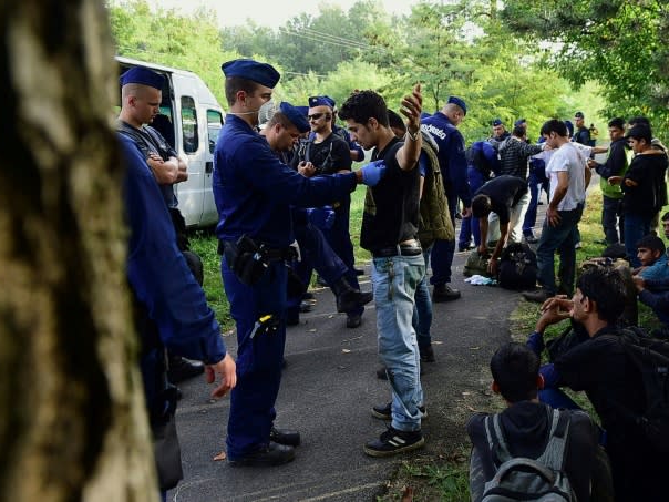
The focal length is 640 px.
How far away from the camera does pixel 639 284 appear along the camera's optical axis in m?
5.03

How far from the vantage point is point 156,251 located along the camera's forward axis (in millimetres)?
2121

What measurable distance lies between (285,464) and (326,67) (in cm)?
6717

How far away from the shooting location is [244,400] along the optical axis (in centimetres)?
357

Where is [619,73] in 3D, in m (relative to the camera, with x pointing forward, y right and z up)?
(10.03, 4.47, 2.78)

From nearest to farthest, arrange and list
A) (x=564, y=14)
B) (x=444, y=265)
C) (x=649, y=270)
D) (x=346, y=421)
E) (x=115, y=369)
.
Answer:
(x=115, y=369) → (x=346, y=421) → (x=649, y=270) → (x=444, y=265) → (x=564, y=14)

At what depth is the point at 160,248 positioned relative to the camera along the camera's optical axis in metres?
2.13

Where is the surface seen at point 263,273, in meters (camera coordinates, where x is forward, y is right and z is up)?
(3.47, -0.39, -0.12)

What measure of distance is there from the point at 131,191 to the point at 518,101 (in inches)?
734

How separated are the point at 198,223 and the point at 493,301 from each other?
5.62 metres

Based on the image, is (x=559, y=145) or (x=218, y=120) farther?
(x=218, y=120)

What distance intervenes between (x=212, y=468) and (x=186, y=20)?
3090 centimetres

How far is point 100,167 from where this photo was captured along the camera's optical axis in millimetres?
577

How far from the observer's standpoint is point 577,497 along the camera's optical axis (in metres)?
2.41

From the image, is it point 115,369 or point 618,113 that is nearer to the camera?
point 115,369

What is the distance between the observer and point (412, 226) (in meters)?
3.85

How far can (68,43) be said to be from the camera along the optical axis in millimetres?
521

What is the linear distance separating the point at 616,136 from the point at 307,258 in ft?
16.3

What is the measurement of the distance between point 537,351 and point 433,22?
52.3 ft

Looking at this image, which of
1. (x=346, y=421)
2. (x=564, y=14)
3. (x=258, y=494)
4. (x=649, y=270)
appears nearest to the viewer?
(x=258, y=494)

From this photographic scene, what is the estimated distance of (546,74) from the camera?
18.9 metres

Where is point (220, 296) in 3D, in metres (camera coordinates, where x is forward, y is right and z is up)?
(7.43, -1.31, -0.52)
